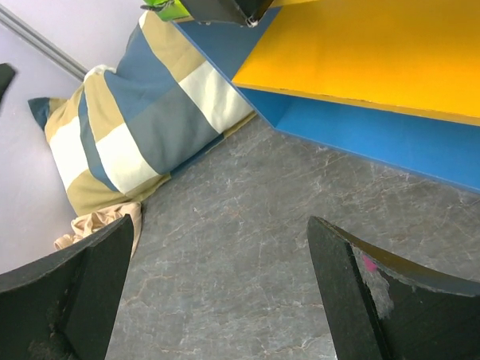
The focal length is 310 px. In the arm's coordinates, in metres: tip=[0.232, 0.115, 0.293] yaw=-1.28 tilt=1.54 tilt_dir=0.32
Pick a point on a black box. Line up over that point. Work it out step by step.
Black box: pixel (242, 6)
Spot straight below the gripper: (390, 327)
Error right in the image ≈ 0.032 m, ignoring height (the point only appears left of the landing spot because of the viewpoint)
Error up in the image ≈ 0.164 m
Image right, in the arm's axes = (cos(yaw), sin(yaw)) = (cos(-1.28), sin(-1.28)) = (0.287, -0.958)
Image up, in the arm's axes = (-sin(yaw), cos(yaw)) = (0.958, 0.287)
Move = error right × image right + error up × image up = 0.032 × (0.287, -0.958) + 0.164 × (0.958, 0.287) = (0.166, 0.016) m
New position = tip + move = (0.232, 0.115) + (0.166, 0.016) = (0.398, 0.131) m
Distance to move = √(0.166² + 0.016²) = 0.167 m
Lined up before the move (within 0.02 m)? 0.167 ≥ 0.02, so no
